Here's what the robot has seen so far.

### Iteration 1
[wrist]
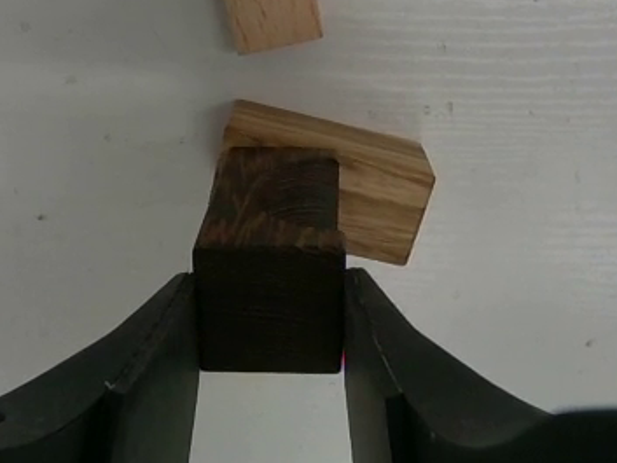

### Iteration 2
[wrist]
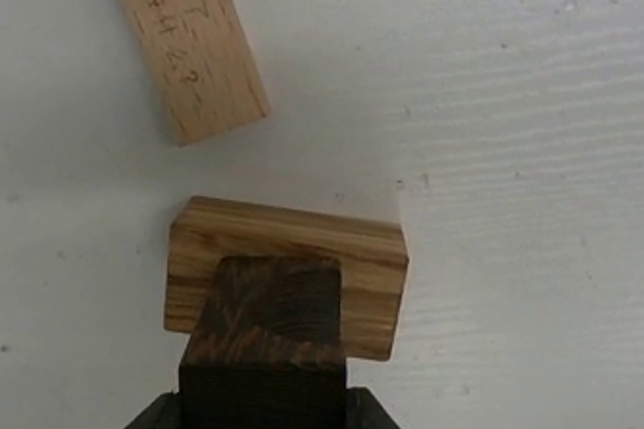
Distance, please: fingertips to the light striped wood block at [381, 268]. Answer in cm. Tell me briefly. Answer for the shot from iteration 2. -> approx 5.4 cm
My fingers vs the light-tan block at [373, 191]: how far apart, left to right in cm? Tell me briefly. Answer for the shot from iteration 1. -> Approximately 2.6 cm to the right.
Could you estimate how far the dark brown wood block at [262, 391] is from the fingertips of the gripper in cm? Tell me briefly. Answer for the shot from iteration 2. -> My estimate: 1.3 cm.
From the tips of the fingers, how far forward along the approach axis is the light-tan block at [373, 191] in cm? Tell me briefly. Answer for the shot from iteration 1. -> About 4.2 cm along the axis.
